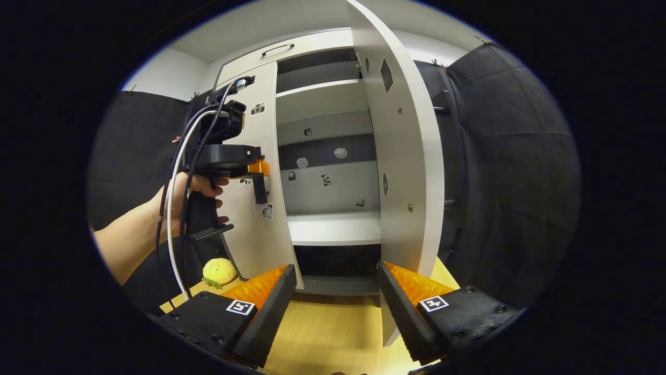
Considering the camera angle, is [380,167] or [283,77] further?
[283,77]

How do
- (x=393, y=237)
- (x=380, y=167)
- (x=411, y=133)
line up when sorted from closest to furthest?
(x=411, y=133)
(x=393, y=237)
(x=380, y=167)

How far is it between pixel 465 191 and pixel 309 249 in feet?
2.850

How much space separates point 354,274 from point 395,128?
1.746ft

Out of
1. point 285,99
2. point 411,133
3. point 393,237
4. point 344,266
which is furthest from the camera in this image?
point 344,266

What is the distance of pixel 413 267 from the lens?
0.122 m

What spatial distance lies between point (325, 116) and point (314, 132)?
3.35 inches

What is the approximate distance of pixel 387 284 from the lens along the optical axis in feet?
0.350

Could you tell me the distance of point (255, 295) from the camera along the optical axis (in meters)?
0.085

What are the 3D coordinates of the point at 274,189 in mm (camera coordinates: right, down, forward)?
(-141, -5, 374)

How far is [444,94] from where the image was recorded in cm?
62.4

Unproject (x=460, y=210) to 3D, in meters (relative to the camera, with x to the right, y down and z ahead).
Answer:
(0.680, 0.117, 0.707)

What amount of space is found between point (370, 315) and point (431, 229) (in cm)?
52.0

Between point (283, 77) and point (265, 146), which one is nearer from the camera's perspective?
point (265, 146)

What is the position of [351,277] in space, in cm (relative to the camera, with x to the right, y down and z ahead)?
(5.8, 33.0, 49.1)

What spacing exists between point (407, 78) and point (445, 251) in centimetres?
102.2

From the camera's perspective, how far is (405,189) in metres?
0.152

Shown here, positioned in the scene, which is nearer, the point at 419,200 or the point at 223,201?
the point at 419,200

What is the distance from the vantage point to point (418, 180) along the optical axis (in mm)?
111

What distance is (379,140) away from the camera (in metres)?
0.276

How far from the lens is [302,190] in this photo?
26.55 inches

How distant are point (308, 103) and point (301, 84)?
232 millimetres

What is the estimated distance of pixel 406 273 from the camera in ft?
0.366
